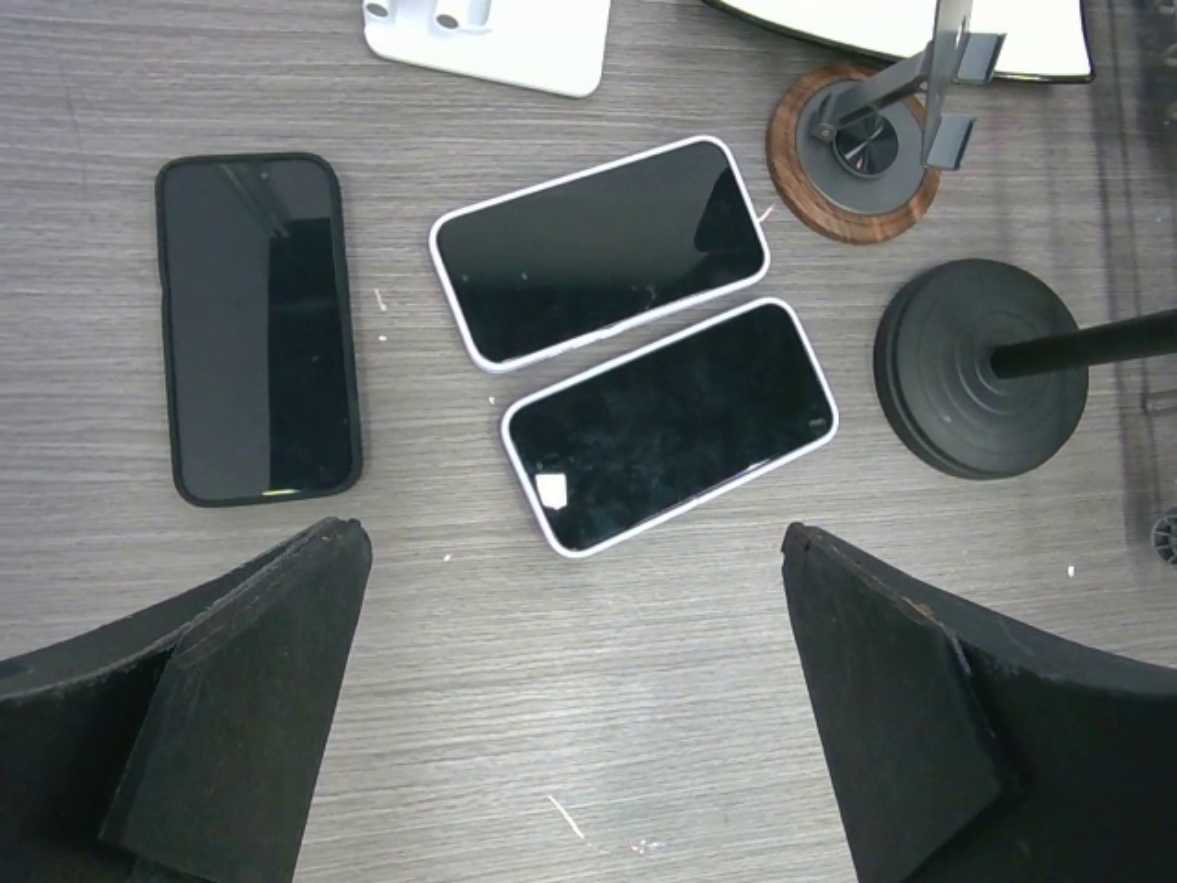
Give me the depth of the black round-based stand @ column 975, row 365. Answer in a sentence.
The estimated depth of the black round-based stand @ column 975, row 365 from the camera is 0.346 metres.

how far is it the black round-based stand @ column 975, row 365 to the black-cased phone @ column 258, row 326
Answer in a sentence.
The direct distance between the black round-based stand @ column 975, row 365 and the black-cased phone works out to 0.330 metres.

I'm about to grab the black-cased phone. How wide is it? Answer in a sentence.
The black-cased phone has a width of 0.076 metres.

Please tell me how long the black-cased phone is. Answer in a sentence.
In real life, the black-cased phone is about 0.150 metres long.

Out of the black-cased phone and the wooden-based stand @ column 856, row 148, which is closer in? Answer in a sentence.
Comparing the black-cased phone and the wooden-based stand @ column 856, row 148, the smaller distance from the camera belongs to the black-cased phone.

